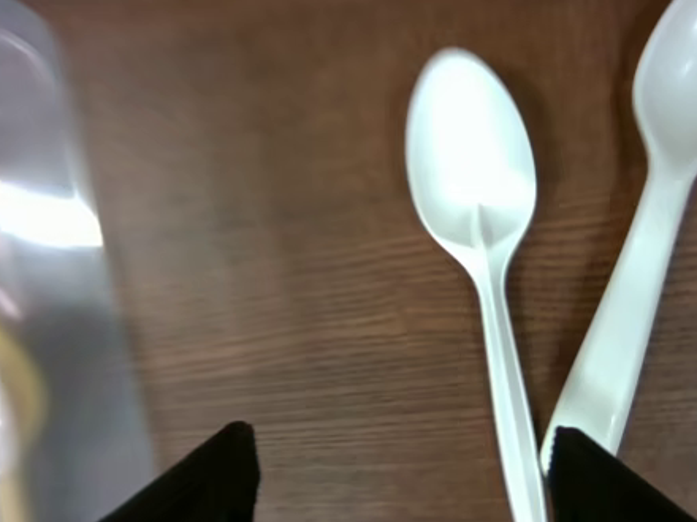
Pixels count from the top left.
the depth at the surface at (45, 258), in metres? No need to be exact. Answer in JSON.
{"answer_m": 0.20}
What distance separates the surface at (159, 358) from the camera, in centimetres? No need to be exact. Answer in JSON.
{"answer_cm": 20}
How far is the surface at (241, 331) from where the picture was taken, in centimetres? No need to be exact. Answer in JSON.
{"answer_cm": 19}
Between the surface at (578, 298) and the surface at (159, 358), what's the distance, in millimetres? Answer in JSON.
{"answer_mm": 150}
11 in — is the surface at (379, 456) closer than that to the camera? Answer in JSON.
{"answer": true}
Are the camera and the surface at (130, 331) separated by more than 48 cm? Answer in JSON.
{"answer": false}
